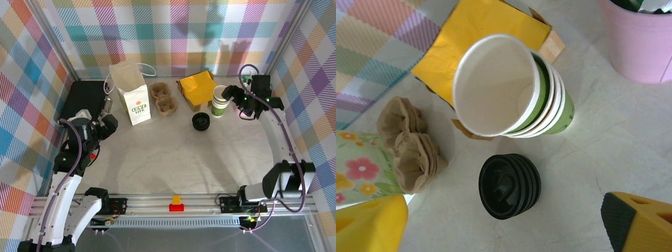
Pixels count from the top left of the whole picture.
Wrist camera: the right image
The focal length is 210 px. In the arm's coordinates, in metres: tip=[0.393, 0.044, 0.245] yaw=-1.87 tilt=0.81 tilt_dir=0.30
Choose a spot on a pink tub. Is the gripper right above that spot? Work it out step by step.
Pink tub: pixel (640, 36)
Going straight down, the gripper lands at: (589, 176)
Gap right in the image ≈ 0.068 m
Gap up in the image ≈ 0.116 m
Image right, in the arm's axes = (cos(yaw), sin(yaw)) = (cos(-1.87), sin(-1.87)) = (-0.295, -0.956)
Image up, in the arm's axes = (-sin(yaw), cos(yaw)) = (0.956, -0.295)
Move = gap right · image right + gap up · image up = 0.068 · (-0.295, -0.956) + 0.116 · (0.956, -0.295) = (0.091, -0.099) m
New position = tip + move = (0.393, 0.044) + (0.091, -0.099) = (0.484, -0.055) m
Distance to move = √(0.091² + (-0.099)²) = 0.134 m
Lined up (within 0.02 m)? 0.134 ≥ 0.02, so no
